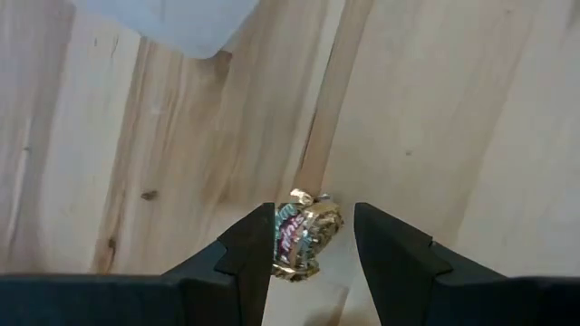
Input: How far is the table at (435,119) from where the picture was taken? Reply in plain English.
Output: The estimated depth of the table at (435,119) from the camera is 0.139 m.
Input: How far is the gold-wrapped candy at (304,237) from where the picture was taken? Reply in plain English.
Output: The estimated depth of the gold-wrapped candy at (304,237) from the camera is 0.129 m.
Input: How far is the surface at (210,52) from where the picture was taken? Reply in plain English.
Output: The estimated depth of the surface at (210,52) from the camera is 0.132 m.
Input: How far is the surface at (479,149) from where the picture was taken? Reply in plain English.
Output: The estimated depth of the surface at (479,149) from the camera is 0.142 m.
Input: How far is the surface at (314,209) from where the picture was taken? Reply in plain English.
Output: The estimated depth of the surface at (314,209) from the camera is 0.132 m.
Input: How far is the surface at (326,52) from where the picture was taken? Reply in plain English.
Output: The estimated depth of the surface at (326,52) from the camera is 0.134 m.
